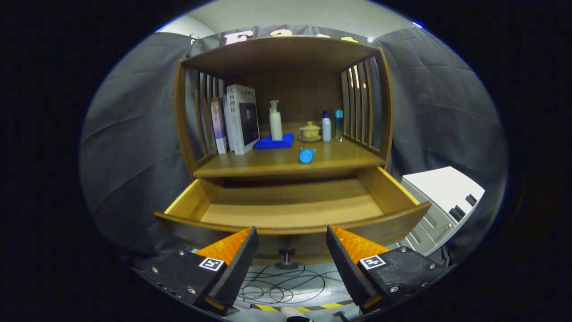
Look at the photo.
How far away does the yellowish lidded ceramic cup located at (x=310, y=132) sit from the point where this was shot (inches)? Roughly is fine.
20
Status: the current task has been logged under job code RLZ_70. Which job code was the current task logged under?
RLZ_70
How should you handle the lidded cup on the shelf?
Grip it gently and keep it upright.
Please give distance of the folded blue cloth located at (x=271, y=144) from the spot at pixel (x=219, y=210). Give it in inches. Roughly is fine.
12
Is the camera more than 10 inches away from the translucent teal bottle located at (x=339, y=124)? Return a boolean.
true
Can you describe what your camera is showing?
A wooden cabinet with an open, empty drawer stands in front of dark drapes, with books, bottles and a few small items on its shelf and two gripper fingers in the foreground.
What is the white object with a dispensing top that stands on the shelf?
It is a white pump bottle.
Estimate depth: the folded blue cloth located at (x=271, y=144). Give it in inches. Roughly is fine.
20
